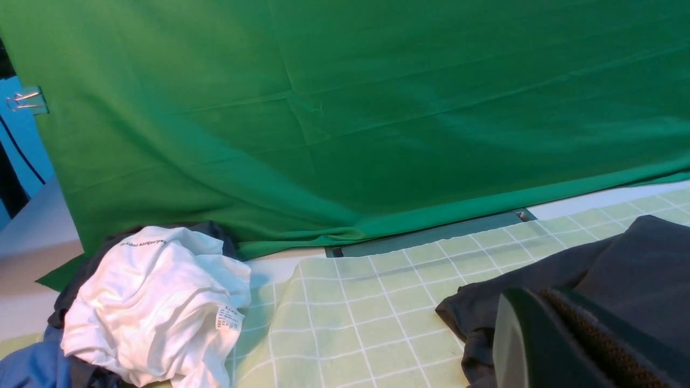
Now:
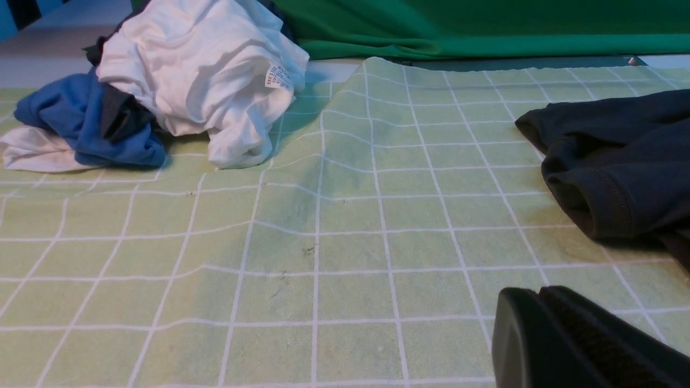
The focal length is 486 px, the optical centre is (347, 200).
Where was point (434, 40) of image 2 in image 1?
[357, 225]
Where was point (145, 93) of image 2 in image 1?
[109, 355]
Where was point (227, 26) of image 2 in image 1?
[175, 276]
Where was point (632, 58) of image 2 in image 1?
[522, 212]
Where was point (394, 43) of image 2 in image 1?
[322, 234]
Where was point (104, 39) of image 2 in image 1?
[65, 310]
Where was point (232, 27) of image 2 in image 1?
[180, 276]
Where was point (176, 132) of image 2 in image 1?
[140, 384]
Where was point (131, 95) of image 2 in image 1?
[97, 365]
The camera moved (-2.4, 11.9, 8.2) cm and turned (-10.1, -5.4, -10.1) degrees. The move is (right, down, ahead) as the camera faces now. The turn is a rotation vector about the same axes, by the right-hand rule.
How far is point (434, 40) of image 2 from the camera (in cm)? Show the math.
Match in image 1: (357, 225)
Lens distortion: small
Corrected for the turn = (357, 225) rotated by (10.1, 5.4, 10.1) degrees = (406, 145)
Parallax in y = 145 - 40 = 105 px
Pixels from centre = 145 - 200 = -55 px
Depth = (focal length * move down - pixels from centre * move ahead) / parallax = (486 * 11.9 - (-55) * 8.2) / 105 = (5783.4 - (-451)) / 105 = 6234.4 / 105 = 59.4 cm
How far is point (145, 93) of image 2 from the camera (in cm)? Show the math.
Match in image 1: (109, 355)
Lens distortion: small
Corrected for the turn = (109, 355) rotated by (10.1, 5.4, 10.1) degrees = (155, 224)
Parallax in y = 224 - 93 = 131 px
Pixels from centre = 224 - 200 = 24 px
Depth = (focal length * move down - pixels from centre * move ahead) / parallax = (486 * 11.9 - 24 * 8.2) / 131 = (5783.4 - 196.8) / 131 = 5586.6 / 131 = 42.6 cm
